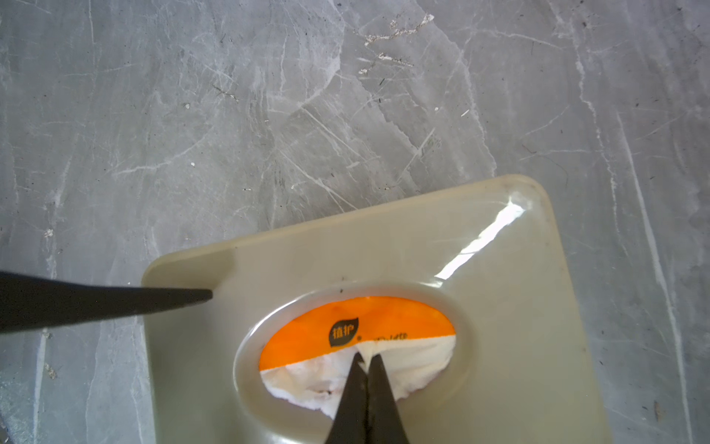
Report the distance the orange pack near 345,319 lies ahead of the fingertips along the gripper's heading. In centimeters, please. 2.0 cm
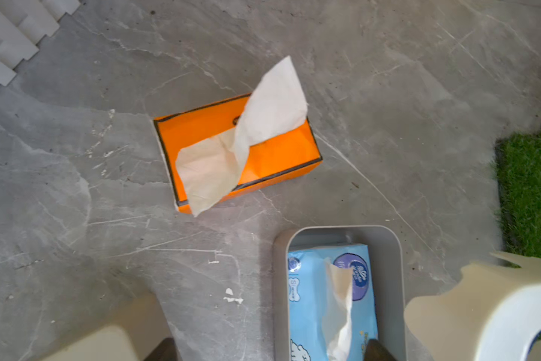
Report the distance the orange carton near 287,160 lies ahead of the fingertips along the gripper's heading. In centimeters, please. 18.2 cm
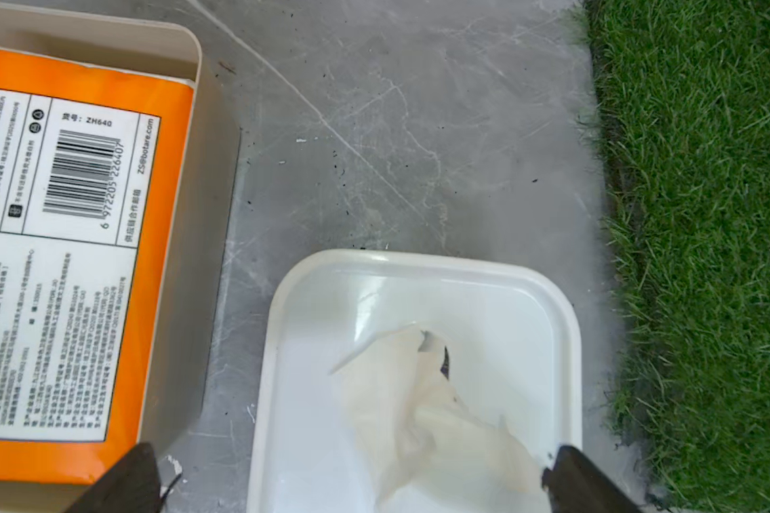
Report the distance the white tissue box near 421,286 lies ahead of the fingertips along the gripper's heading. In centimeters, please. 8.9 cm
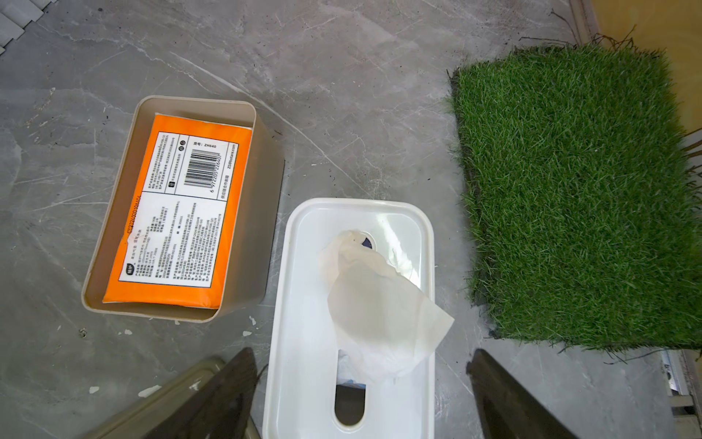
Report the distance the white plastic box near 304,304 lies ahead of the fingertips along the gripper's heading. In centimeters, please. 8.9 cm
